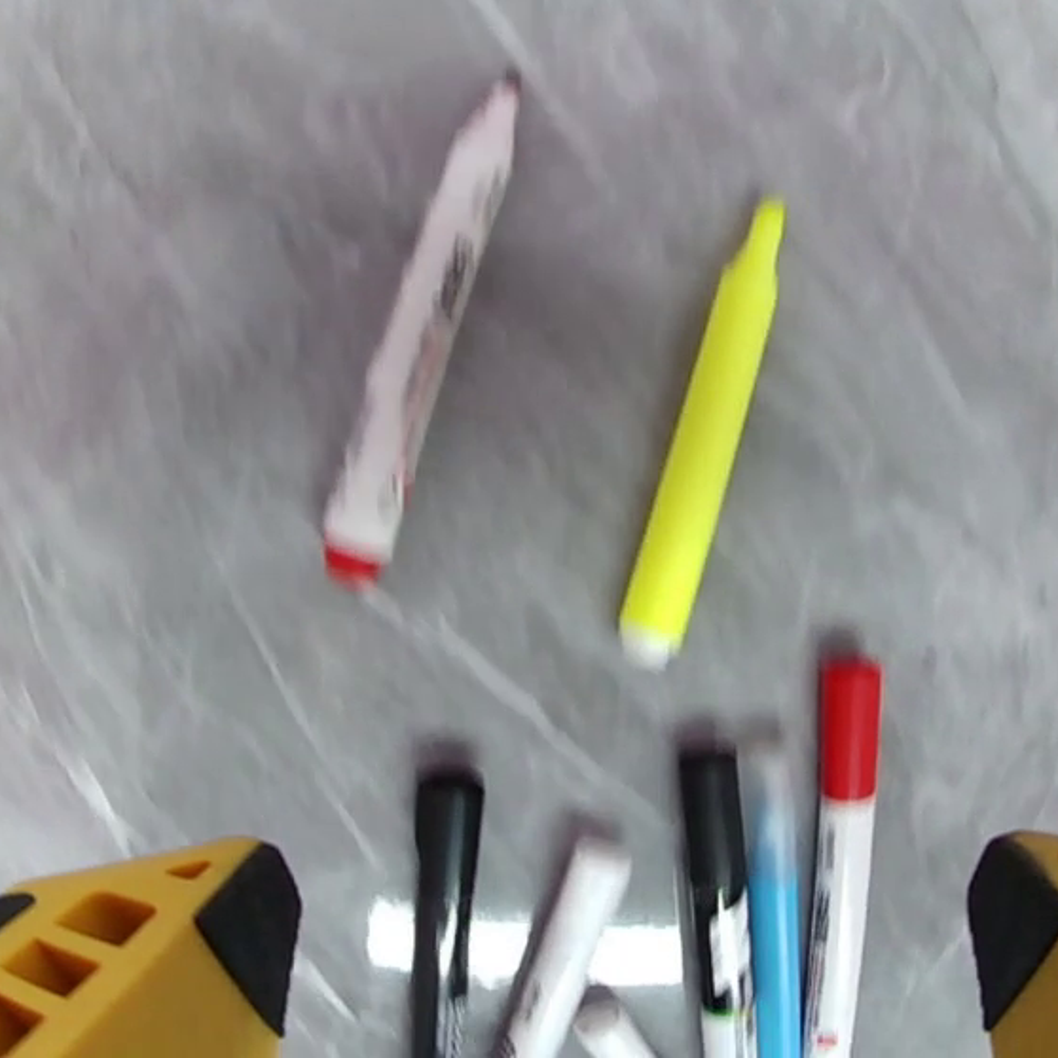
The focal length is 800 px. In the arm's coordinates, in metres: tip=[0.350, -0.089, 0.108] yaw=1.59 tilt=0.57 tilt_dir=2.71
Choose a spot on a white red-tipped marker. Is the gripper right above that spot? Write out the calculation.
White red-tipped marker: at (364, 507)
Going straight down, the gripper lands at: (537, 713)
Gap right in the picture ~ -0.041 m
Gap up in the picture ~ 0.050 m
Picture right, in the arm's axes = (cos(yaw), sin(yaw)) = (cos(1.59), sin(1.59)) = (-0.019, 1.000)
Picture up, in the arm's axes = (-sin(yaw), cos(yaw)) = (-1.000, -0.019)
Move = gap right * picture right + gap up * picture up = -0.041 * (-0.019, 1.000) + 0.050 * (-1.000, -0.019) = (-0.049, -0.042) m
Goal = tip + move = (0.350, -0.089) + (-0.049, -0.042) = (0.301, -0.131) m
Length of the move = sqrt((-0.049)**2 + (-0.042)**2) = 0.065 m
Lined up (within 0.02 m)? 0.065 >= 0.02, so no
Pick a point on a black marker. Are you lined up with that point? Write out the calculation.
Black marker: at (450, 795)
Going straight down, the gripper lands at: (537, 713)
Gap right in the picture ~ -0.023 m
Gap up in the picture ~ -0.018 m
Picture right, in the arm's axes = (cos(yaw), sin(yaw)) = (cos(1.59), sin(1.59)) = (-0.019, 1.000)
Picture up, in the arm's axes = (-sin(yaw), cos(yaw)) = (-1.000, -0.019)
Move = gap right * picture right + gap up * picture up = -0.023 * (-0.019, 1.000) + (-0.018) * (-1.000, -0.019) = (0.018, -0.023) m
Goal = tip + move = (0.350, -0.089) + (0.018, -0.023) = (0.368, -0.112) m
Length of the move = sqrt(0.018**2 + (-0.023)**2) = 0.029 m
Lined up (within 0.02 m)? 0.029 >= 0.02, so no
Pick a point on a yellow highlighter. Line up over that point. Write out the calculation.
Yellow highlighter: at (693, 488)
Going straight down, the gripper lands at: (537, 713)
Gap right in the picture ~ 0.035 m
Gap up in the picture ~ 0.054 m
Picture right, in the arm's axes = (cos(yaw), sin(yaw)) = (cos(1.59), sin(1.59)) = (-0.019, 1.000)
Picture up, in the arm's axes = (-sin(yaw), cos(yaw)) = (-1.000, -0.019)
Move = gap right * picture right + gap up * picture up = 0.035 * (-0.019, 1.000) + 0.054 * (-1.000, -0.019) = (-0.055, 0.034) m
Goal = tip + move = (0.350, -0.089) + (-0.055, 0.034) = (0.295, -0.055) m
Length of the move = sqrt((-0.055)**2 + 0.034**2) = 0.065 m
Lined up before the move (within 0.02 m)? 0.065 >= 0.02, so no
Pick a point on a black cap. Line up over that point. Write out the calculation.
Black cap: at (708, 772)
Going straight down, the gripper lands at: (537, 713)
Gap right in the picture ~ 0.040 m
Gap up in the picture ~ -0.016 m
Picture right, in the arm's axes = (cos(yaw), sin(yaw)) = (cos(1.59), sin(1.59)) = (-0.019, 1.000)
Picture up, in the arm's axes = (-sin(yaw), cos(yaw)) = (-1.000, -0.019)
Move = gap right * picture right + gap up * picture up = 0.040 * (-0.019, 1.000) + (-0.016) * (-1.000, -0.019) = (0.015, 0.040) m
Goal = tip + move = (0.350, -0.089) + (0.015, 0.040) = (0.365, -0.049) m
Length of the move = sqrt(0.015**2 + 0.040**2) = 0.043 m
Lined up before the move (within 0.02 m)? 0.043 >= 0.02, so no
